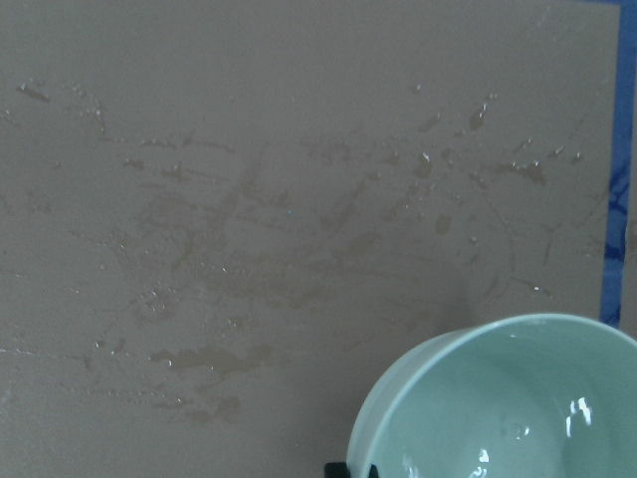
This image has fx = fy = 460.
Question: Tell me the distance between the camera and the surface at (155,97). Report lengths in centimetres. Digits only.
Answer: 21.5

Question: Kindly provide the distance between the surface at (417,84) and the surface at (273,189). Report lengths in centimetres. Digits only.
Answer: 8.5

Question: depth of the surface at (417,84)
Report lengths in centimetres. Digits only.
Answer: 21.8

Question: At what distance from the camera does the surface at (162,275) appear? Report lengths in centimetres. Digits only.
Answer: 21.6

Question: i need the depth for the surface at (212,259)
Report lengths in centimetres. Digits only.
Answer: 21.7

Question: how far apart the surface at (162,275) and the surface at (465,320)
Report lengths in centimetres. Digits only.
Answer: 14.5

